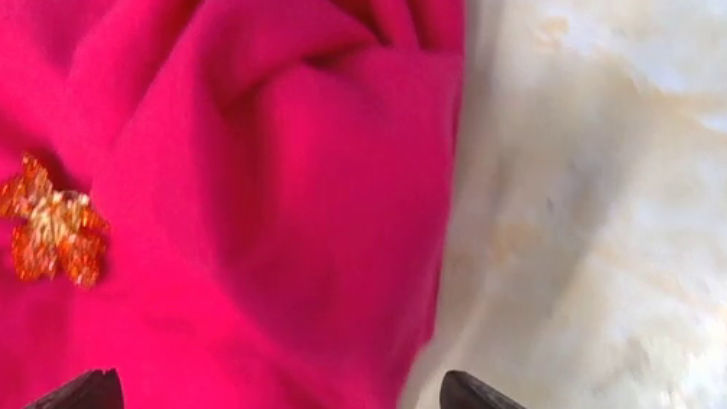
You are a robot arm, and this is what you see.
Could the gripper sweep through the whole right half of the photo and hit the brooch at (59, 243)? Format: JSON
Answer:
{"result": "no"}
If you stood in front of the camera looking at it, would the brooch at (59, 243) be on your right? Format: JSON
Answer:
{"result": "yes"}
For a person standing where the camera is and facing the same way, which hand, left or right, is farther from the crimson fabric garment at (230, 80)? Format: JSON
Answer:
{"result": "right"}
